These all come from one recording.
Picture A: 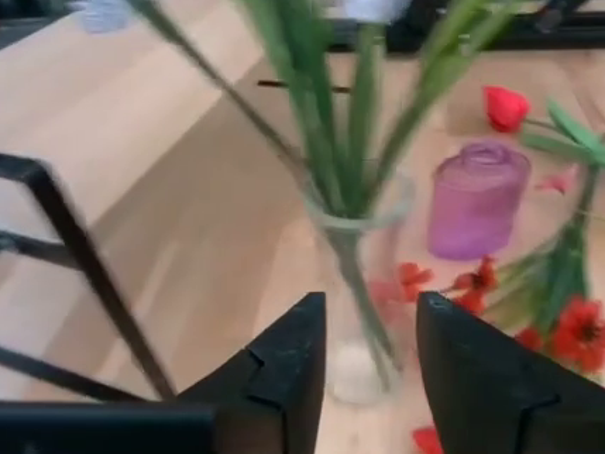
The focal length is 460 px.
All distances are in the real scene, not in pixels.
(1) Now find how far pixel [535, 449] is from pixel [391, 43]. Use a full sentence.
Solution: The distance separating pixel [391, 43] and pixel [535, 449] is roughly 60.4 centimetres.
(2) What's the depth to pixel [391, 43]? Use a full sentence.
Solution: Pixel [391, 43] is at a depth of 59.0 centimetres.
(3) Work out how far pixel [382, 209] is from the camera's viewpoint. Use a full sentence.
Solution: In this image, the depth of pixel [382, 209] is roughly 18.6 centimetres.
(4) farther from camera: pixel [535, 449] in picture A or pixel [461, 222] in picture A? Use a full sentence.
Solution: Looking at pixel [535, 449] in picture A and pixel [461, 222] in picture A, the one further back is pixel [461, 222] in picture A.
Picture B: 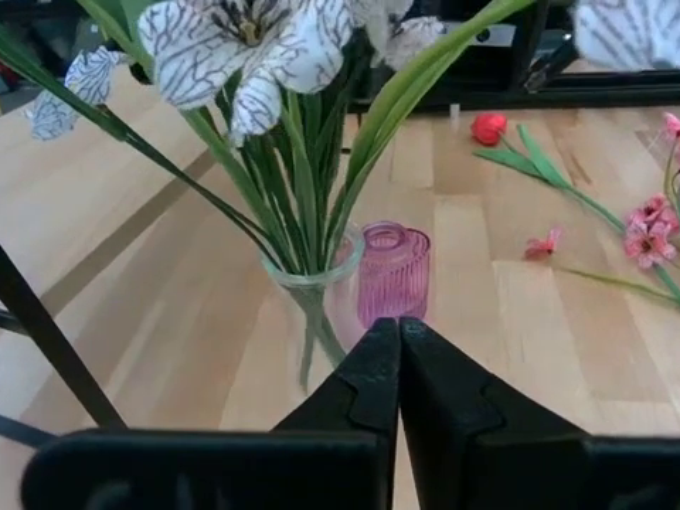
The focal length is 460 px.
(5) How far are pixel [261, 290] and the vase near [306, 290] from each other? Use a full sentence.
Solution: From pixel [261, 290] to the vase near [306, 290] it is 20.1 centimetres.
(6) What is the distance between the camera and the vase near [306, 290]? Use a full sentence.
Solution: The estimated depth of the vase near [306, 290] from the camera is 19.6 centimetres.
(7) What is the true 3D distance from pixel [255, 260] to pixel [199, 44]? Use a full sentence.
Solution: The Euclidean distance from pixel [255, 260] to pixel [199, 44] measures 30.7 centimetres.
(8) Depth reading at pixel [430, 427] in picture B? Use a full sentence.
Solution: In camera coordinates, pixel [430, 427] in picture B has a depth of 7.5 centimetres.
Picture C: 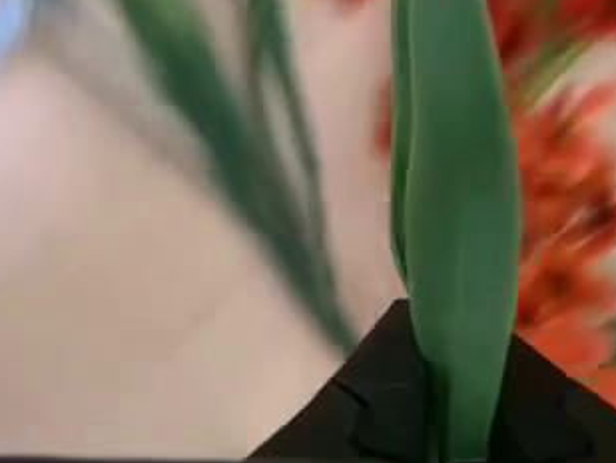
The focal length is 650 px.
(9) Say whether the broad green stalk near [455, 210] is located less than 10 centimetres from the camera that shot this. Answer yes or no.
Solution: Yes.
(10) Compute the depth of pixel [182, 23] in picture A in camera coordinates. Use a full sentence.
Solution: The camera sees pixel [182, 23] in picture A at a depth of 32.9 centimetres.
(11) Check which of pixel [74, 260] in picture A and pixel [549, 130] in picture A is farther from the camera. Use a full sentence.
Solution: Of the two, pixel [74, 260] in picture A and pixel [549, 130] in picture A, the farther is pixel [549, 130] in picture A.
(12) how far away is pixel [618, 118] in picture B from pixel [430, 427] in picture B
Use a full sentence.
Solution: A straight line from pixel [430, 427] in picture B to pixel [618, 118] in picture B would be 62.0 centimetres long.
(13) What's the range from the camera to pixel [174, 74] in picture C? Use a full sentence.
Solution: The camera sees pixel [174, 74] in picture C at a depth of 20.4 centimetres.
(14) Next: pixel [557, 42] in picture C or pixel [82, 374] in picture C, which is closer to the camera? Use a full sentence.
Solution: For pixel [557, 42] in picture C versus pixel [82, 374] in picture C, closer to the camera is pixel [82, 374] in picture C.
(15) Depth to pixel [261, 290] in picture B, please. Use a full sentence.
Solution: Pixel [261, 290] in picture B sits 39.0 centimetres from the camera.
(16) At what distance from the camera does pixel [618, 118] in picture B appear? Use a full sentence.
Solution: Judging by eye, pixel [618, 118] in picture B is 56.3 centimetres from the camera.
